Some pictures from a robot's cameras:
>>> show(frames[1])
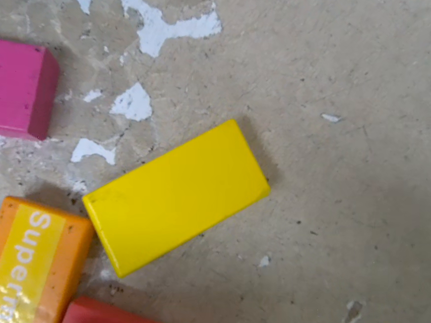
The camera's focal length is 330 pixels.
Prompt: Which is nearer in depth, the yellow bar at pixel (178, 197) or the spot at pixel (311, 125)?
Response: the yellow bar at pixel (178, 197)

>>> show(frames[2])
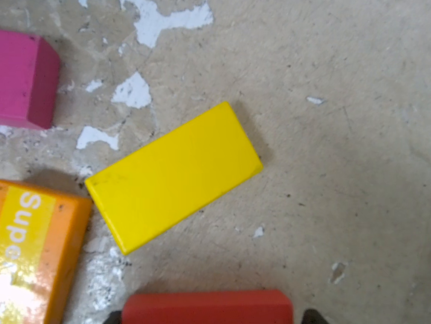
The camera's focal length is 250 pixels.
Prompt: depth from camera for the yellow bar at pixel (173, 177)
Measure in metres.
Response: 0.090m

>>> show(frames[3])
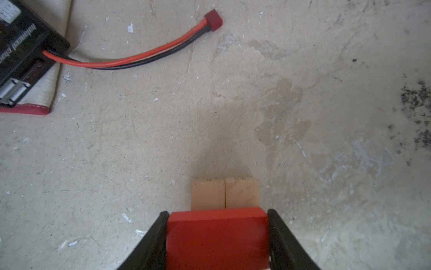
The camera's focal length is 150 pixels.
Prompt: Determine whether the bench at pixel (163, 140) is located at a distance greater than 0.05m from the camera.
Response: yes

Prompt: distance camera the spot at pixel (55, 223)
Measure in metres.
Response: 0.119m

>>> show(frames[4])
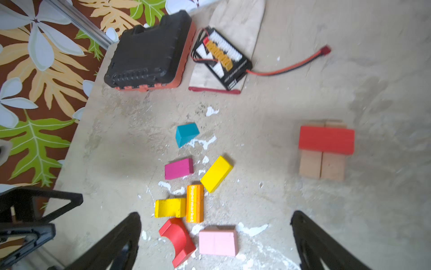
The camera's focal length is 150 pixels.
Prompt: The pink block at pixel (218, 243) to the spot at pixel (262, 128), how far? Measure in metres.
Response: 0.188m

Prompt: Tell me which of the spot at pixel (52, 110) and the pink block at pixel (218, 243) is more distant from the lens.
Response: the spot at pixel (52, 110)

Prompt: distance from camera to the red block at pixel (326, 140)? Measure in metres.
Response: 0.198m

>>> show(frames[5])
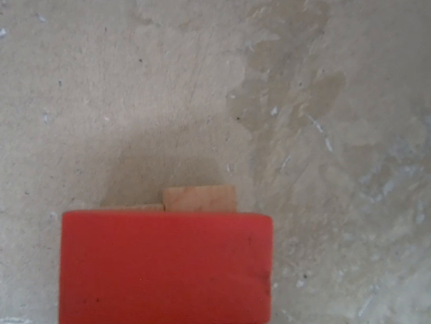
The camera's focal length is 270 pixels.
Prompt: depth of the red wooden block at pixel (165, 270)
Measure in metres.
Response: 0.071m

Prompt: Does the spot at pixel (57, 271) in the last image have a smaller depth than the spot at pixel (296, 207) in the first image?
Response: yes

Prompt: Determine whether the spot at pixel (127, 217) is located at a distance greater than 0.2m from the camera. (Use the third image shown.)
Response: no

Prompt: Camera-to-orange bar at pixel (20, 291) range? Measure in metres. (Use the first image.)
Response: 0.101m

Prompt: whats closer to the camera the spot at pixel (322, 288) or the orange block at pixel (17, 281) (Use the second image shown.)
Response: the orange block at pixel (17, 281)

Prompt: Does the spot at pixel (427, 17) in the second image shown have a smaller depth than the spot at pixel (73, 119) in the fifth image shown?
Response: no

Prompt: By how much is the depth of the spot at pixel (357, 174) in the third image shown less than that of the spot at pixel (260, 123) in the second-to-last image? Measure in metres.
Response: 0.146m

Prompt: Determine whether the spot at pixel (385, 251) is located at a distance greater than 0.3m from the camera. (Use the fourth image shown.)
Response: no

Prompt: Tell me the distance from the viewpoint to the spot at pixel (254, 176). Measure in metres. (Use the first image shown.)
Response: 0.115m

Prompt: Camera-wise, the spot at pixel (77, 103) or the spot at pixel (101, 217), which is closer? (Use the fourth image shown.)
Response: the spot at pixel (101, 217)

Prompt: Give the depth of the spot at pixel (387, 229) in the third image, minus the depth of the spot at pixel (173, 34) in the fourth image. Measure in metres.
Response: -0.248m

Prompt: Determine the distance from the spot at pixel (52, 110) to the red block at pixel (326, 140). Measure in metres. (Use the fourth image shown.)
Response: 0.817m

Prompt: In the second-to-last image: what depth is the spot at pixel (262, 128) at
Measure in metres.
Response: 0.270m

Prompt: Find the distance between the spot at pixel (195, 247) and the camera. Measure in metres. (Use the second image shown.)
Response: 0.101m

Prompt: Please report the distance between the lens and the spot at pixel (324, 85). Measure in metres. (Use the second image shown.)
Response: 0.118m

